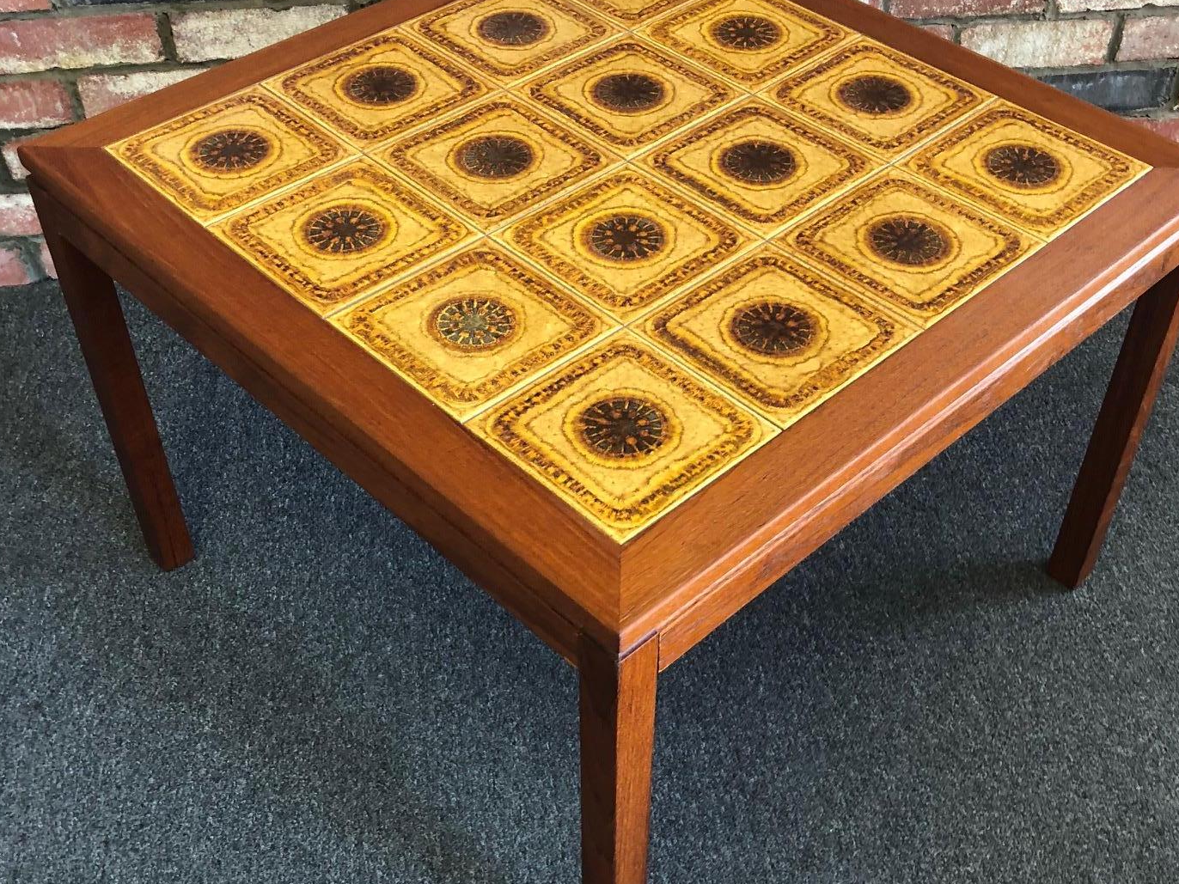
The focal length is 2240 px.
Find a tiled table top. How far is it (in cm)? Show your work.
Position in the image: (624, 209)
Endpoints: (111, 146), (1129, 181)
Size in pixels = √((1129 - 111)² + (181 - 146)²) = 1019 px
Physical size ≈ 85.5 cm
Distance from the camera = focal length × physical size / size in pixels = 2240 × 85.5 / 1019 = 187.9 cm
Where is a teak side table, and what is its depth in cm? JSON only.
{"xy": [627, 287], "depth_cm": 180.0}
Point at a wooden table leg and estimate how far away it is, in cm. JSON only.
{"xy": [1124, 413], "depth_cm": 208.5}
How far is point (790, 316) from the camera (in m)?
1.78
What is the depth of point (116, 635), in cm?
218.2
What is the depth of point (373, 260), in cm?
181.9
